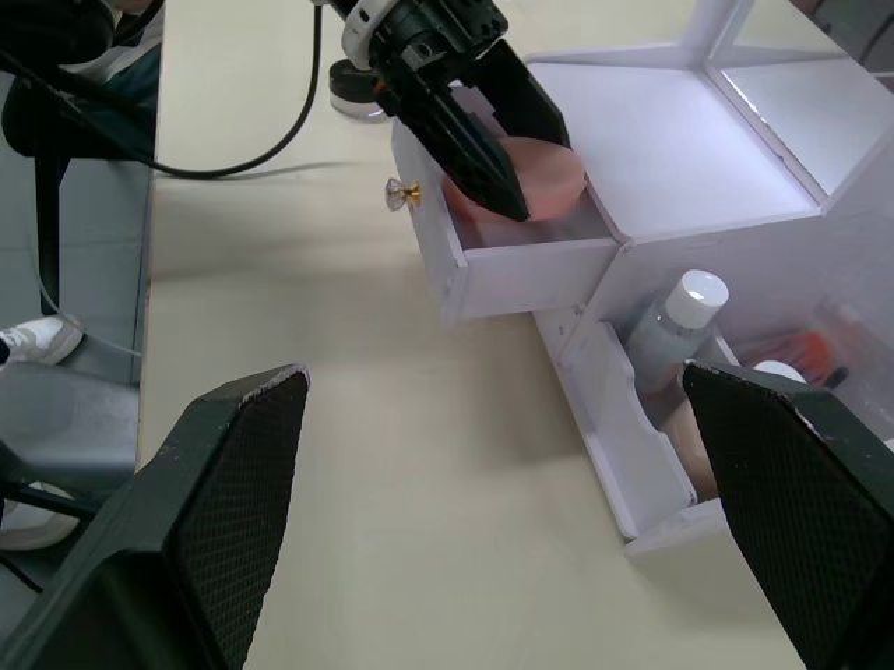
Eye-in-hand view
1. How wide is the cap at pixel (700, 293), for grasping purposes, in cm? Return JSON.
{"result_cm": 2.8}
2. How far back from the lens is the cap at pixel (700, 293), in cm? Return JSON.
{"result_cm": 25.2}
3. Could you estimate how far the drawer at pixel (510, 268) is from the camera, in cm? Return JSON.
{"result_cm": 25.0}
